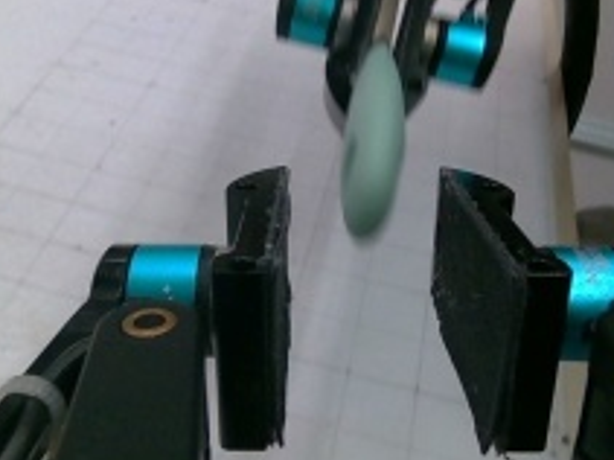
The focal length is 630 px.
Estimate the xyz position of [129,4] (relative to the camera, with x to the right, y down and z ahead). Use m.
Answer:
(-0.097, -0.123, 0.337)

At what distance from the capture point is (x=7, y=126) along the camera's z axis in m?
0.270

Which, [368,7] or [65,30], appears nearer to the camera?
[368,7]

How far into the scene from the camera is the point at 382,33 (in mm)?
144

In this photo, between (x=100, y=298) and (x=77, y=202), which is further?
(x=77, y=202)

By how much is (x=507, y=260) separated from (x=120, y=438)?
0.153 ft

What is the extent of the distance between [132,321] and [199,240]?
17.5 cm

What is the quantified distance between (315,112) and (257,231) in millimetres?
222

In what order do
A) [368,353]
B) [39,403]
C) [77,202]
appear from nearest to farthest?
[39,403] < [368,353] < [77,202]

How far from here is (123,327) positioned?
0.070 metres

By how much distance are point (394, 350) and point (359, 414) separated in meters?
0.027

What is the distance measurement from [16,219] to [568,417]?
212 mm

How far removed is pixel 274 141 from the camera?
0.283 m

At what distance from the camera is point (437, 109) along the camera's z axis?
31.0 centimetres

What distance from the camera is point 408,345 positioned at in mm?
226

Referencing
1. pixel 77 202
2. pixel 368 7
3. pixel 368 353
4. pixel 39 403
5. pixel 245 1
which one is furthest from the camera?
pixel 245 1

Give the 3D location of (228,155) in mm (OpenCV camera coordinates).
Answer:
(-34, -33, 274)

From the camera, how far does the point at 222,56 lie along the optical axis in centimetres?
31.7

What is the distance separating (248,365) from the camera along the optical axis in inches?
3.11

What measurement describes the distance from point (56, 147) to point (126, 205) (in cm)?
4.6

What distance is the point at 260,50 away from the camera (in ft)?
1.063

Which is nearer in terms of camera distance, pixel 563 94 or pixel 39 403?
pixel 39 403

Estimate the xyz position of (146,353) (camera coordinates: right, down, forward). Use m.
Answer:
(-0.017, 0.013, 0.066)
